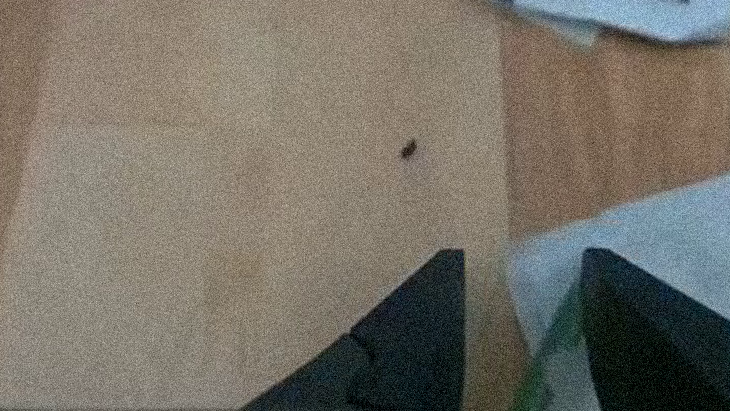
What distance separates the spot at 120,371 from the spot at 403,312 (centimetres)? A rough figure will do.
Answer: about 6 cm
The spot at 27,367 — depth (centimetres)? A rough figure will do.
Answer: about 12 cm
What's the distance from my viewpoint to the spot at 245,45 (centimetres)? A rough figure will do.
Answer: about 13 cm
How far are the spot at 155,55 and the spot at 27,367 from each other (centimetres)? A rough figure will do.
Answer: about 6 cm
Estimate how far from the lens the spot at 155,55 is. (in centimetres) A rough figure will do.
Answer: about 13 cm
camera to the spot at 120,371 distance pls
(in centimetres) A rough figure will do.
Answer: about 12 cm
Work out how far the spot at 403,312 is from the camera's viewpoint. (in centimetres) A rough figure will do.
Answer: about 8 cm
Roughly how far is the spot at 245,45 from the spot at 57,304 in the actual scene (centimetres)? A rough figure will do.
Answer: about 6 cm
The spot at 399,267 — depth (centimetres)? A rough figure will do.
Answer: about 12 cm
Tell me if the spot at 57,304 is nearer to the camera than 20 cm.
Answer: yep
